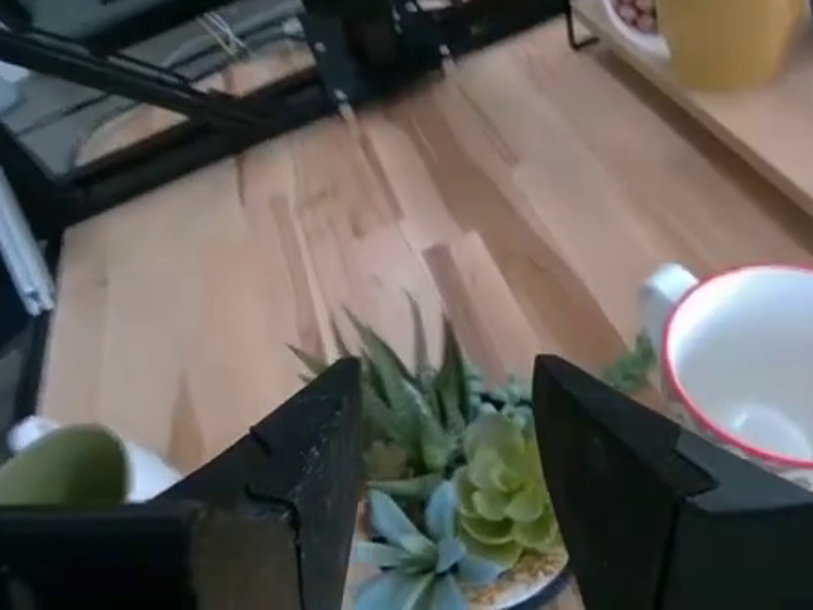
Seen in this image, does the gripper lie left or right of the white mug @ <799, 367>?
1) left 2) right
1
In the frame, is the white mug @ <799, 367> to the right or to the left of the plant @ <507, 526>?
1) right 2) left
1
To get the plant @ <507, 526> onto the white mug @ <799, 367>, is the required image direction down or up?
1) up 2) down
1
